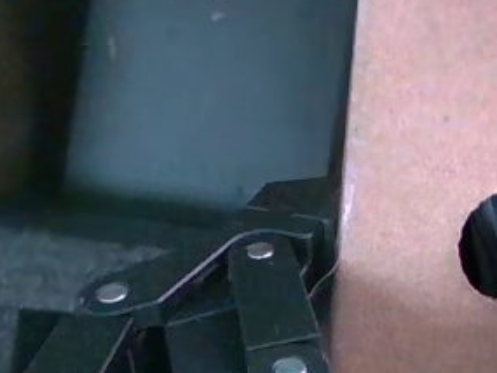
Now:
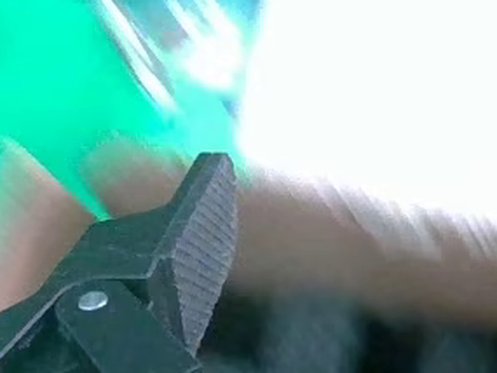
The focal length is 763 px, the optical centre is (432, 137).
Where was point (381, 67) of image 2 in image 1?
out of view
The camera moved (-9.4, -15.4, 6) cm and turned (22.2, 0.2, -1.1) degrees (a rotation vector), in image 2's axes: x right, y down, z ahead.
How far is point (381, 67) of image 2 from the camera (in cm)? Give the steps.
Match in image 1: out of view, so can't triangulate
Depth ~ 51.0 cm
